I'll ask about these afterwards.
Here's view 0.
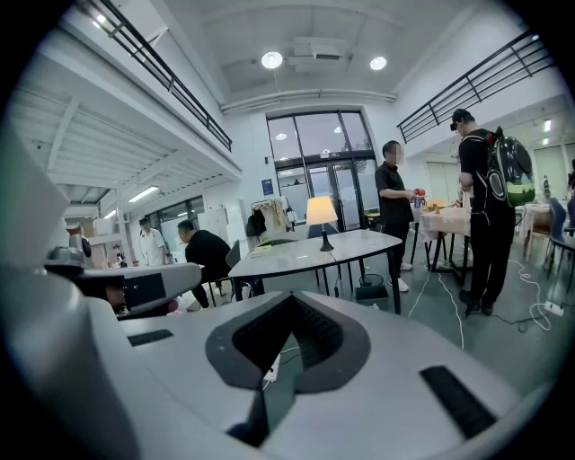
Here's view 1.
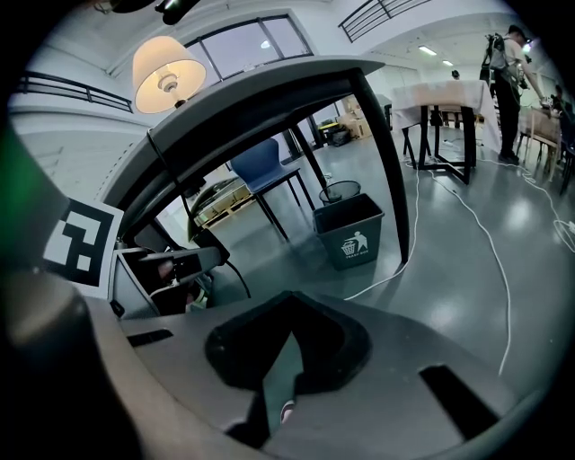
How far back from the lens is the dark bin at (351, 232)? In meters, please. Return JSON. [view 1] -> {"estimate_m": 0.48}
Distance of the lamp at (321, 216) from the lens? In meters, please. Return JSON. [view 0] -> {"estimate_m": 0.84}
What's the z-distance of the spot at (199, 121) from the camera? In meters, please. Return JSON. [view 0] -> {"estimate_m": 1.71}
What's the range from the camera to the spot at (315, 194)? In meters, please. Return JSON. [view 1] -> {"estimate_m": 1.45}
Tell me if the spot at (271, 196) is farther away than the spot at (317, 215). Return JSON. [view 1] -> {"estimate": true}
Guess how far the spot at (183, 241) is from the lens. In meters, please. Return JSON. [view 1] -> {"estimate_m": 2.42}
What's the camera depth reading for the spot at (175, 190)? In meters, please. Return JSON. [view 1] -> {"estimate_m": 0.58}
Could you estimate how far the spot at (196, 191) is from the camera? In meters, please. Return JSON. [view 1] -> {"estimate_m": 2.65}
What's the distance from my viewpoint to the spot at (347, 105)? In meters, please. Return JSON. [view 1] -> {"estimate_m": 2.64}
